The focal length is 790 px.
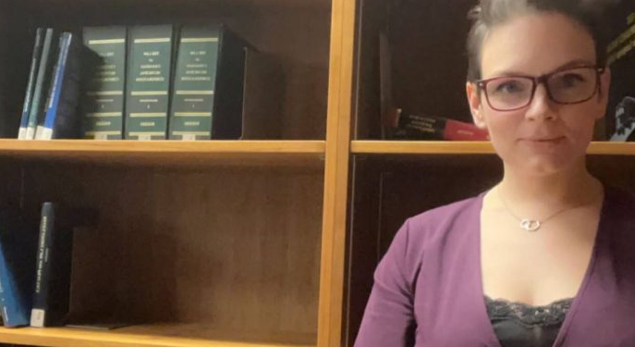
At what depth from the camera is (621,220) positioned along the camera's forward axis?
968mm

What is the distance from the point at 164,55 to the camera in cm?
140

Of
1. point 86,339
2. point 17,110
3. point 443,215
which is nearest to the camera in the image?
point 443,215

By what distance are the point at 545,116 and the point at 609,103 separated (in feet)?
1.22

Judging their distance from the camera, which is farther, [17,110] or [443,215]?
[17,110]

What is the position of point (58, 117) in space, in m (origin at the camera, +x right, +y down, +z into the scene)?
(-0.46, -0.10, 1.39)

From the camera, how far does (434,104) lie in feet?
4.88

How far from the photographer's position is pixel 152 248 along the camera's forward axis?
162cm

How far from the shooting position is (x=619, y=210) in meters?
0.98

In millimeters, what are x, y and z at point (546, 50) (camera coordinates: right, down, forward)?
(267, -143, 936)

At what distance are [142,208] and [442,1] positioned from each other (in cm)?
73

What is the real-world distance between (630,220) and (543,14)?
10.7 inches

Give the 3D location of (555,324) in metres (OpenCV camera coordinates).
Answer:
(0.27, 0.17, 0.90)

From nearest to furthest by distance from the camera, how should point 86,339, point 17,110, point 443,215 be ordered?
point 443,215 < point 86,339 < point 17,110

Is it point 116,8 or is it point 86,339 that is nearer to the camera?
point 86,339

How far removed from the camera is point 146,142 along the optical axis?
1288 mm

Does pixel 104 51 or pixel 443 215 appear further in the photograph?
pixel 104 51

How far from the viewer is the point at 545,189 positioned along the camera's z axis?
0.99 m

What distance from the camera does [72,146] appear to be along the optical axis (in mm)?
1314

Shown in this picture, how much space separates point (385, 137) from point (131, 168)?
23.7 inches

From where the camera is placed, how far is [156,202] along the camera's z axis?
5.35 feet

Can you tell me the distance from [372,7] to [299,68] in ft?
1.02

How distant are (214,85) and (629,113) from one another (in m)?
0.67
